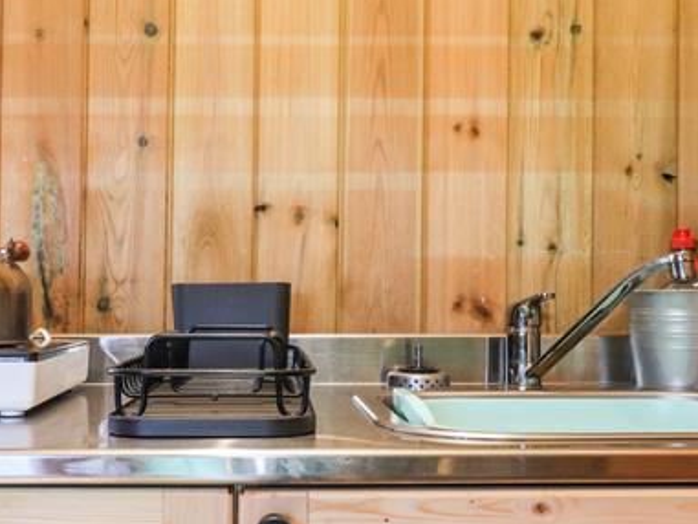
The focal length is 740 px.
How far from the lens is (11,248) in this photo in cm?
103

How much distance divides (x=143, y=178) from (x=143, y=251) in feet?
0.43

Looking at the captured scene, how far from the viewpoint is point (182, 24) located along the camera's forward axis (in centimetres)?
132

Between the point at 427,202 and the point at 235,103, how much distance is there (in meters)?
0.39

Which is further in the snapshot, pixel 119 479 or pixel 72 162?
pixel 72 162

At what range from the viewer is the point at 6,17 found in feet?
4.24

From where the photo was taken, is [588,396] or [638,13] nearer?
[588,396]

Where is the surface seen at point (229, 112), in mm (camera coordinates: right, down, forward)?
(-219, -269, 1329)

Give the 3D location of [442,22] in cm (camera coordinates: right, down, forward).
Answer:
(16, -43, 137)

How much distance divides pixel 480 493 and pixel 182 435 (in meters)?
0.30

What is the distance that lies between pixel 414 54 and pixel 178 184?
49 centimetres

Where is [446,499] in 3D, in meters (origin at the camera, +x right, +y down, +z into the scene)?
(0.09, 0.23, 0.72)

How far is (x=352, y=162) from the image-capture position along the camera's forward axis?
135 centimetres

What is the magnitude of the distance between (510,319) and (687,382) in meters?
0.29

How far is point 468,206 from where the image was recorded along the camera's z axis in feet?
4.48

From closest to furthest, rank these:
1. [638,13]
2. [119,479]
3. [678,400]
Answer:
[119,479] < [678,400] < [638,13]

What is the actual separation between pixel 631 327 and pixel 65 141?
1.03 metres

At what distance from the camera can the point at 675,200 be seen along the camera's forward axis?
141cm

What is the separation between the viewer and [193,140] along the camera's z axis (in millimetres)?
1319

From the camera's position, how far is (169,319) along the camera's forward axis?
4.28ft

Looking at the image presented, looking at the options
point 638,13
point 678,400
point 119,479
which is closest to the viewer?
point 119,479

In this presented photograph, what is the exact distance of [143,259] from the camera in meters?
1.30
